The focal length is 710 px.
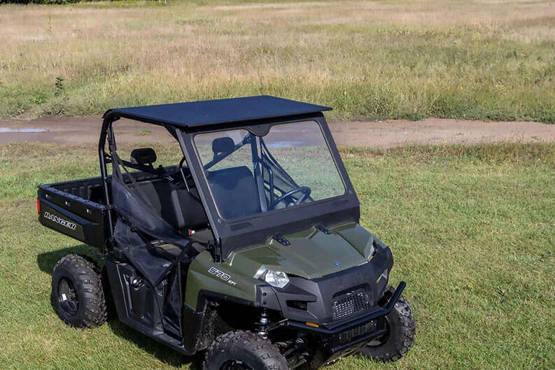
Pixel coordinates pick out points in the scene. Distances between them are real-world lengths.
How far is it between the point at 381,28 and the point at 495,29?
474 centimetres

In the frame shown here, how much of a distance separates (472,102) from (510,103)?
0.86 meters

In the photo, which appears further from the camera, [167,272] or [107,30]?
[107,30]

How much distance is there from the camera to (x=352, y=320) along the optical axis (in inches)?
171

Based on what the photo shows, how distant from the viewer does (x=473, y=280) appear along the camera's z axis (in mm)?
6918

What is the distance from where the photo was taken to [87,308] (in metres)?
5.59

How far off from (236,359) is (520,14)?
36.8 m

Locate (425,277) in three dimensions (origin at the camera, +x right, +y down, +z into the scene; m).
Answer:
(1.43, 0.90, 6.94)

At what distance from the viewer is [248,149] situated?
490cm

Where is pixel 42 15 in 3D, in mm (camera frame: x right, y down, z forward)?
(-13315, -9626, 40090)

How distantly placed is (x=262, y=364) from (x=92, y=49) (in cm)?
2131

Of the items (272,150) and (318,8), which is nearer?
(272,150)

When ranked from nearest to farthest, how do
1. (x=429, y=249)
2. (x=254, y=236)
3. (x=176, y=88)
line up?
(x=254, y=236)
(x=429, y=249)
(x=176, y=88)

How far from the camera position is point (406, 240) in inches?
315

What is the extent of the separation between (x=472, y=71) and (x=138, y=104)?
29.1 feet

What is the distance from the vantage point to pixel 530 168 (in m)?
11.5

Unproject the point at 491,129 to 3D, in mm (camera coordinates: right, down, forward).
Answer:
(4407, -1130, 15050)

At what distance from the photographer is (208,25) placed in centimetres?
3441

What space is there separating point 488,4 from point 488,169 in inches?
1550

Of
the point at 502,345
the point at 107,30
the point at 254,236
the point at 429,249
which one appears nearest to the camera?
the point at 254,236

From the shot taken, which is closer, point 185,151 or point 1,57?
point 185,151

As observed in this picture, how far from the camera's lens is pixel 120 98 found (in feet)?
56.9

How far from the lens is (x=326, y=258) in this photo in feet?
14.9
